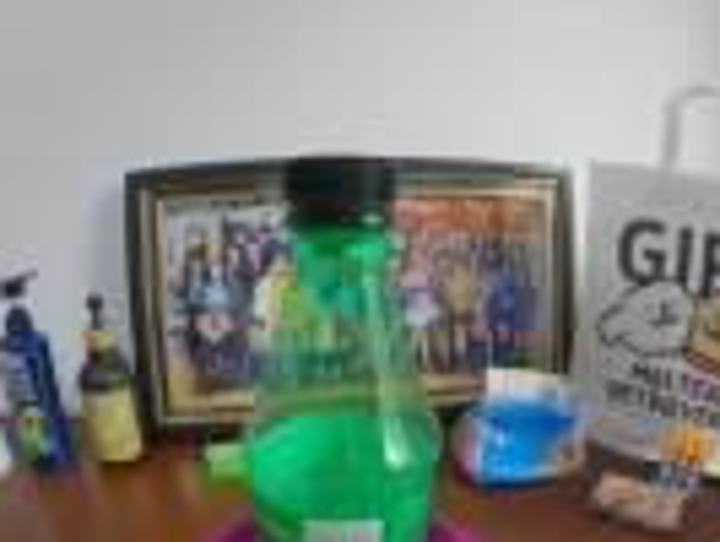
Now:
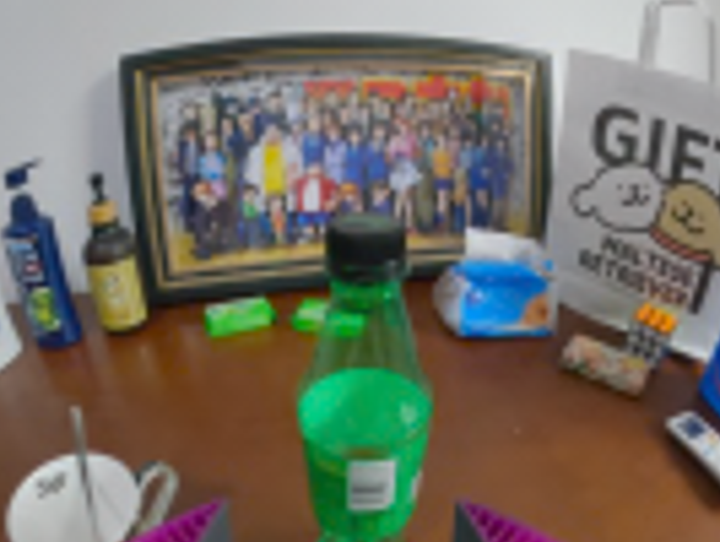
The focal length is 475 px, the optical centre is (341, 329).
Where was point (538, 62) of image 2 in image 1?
[559, 180]
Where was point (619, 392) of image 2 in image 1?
[653, 532]
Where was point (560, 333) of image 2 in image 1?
[588, 473]
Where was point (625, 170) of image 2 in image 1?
[653, 288]
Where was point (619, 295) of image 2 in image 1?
[651, 424]
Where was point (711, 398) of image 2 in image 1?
out of view
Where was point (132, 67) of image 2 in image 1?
[138, 185]
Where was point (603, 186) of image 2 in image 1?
[631, 309]
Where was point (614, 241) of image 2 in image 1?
[643, 367]
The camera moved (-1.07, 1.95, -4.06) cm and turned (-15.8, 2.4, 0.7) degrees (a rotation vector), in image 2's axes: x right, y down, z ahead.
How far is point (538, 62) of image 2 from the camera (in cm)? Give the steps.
In image 1: (559, 180)
Lens distortion: too large to triangulate
Depth ≈ 58.5 cm
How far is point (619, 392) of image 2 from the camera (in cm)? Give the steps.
In image 1: (653, 532)
Lens distortion: too large to triangulate
Depth ≈ 45.8 cm
